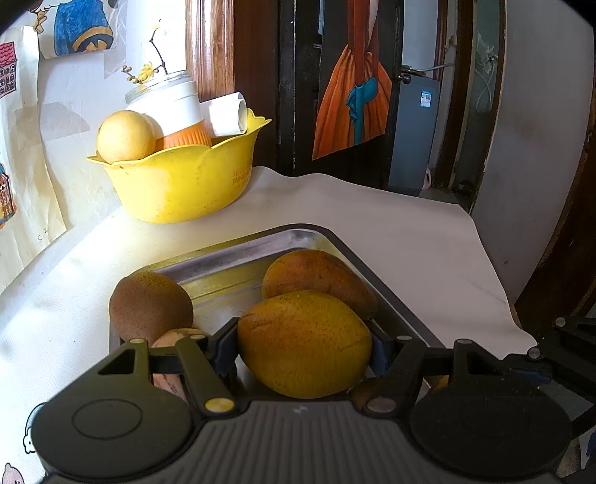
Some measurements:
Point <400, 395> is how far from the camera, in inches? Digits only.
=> 2.5
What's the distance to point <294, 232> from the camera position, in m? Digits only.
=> 0.257
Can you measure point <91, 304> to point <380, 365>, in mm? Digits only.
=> 235
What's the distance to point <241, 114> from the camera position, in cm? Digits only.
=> 30.0
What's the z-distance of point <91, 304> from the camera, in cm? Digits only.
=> 19.1
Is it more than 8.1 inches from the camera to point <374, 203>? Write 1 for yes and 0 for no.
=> 1
